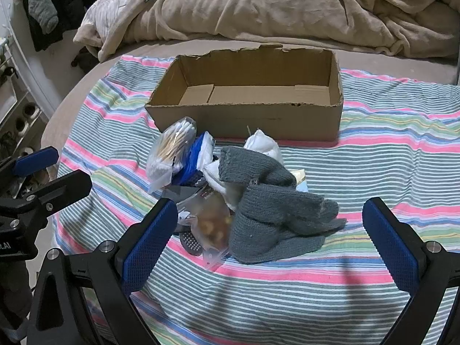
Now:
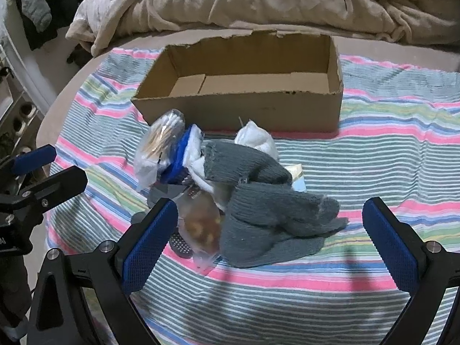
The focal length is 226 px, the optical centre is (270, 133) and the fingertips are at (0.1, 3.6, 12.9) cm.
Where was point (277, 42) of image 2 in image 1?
[282, 56]
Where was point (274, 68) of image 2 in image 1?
[279, 80]
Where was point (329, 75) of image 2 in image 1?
[330, 88]
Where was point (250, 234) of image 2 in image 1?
[258, 230]
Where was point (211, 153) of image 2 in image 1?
[226, 157]
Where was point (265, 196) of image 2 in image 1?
[273, 196]
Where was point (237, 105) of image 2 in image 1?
[245, 115]
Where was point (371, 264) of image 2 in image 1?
[368, 259]
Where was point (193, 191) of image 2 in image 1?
[206, 192]
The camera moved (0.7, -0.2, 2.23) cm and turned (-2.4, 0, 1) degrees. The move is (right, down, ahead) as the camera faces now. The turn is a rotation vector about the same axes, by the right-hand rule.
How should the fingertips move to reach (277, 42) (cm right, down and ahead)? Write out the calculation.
In image 1: (282, 56)
Lens distortion: small
Corrected for the turn = (282, 56) rotated by (2.4, 0, -1) degrees = (281, 45)
Shift in x = 281 - 277 = 4 px, too small to triangulate
Depth by eye ≈ 29.7 cm
Right of the camera ≈ 1.0 cm
Down from the camera ≈ -12.7 cm
From the fingertips = (right, down, depth) - fingertips = (1.0, -12.7, 29.7) - (0.1, 3.6, 12.9) = (0.9, -16.3, 16.8) cm
If I closed now, would that point be between the fingertips? no
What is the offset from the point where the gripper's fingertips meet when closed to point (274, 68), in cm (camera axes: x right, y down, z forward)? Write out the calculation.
In image 1: (279, 80)
Lens distortion: small
Corrected for the turn = (279, 80) rotated by (2.4, 0, -1) degrees = (278, 70)
Shift in x = 278 - 274 = 4 px, too small to triangulate
Depth by eye ≈ 32.9 cm
Right of the camera ≈ 0.7 cm
Down from the camera ≈ -9.8 cm
From the fingertips = (right, down, depth) - fingertips = (0.7, -9.8, 32.9) - (0.1, 3.6, 12.9) = (0.6, -13.4, 20.0) cm
If I closed now, would that point be between the fingertips? no
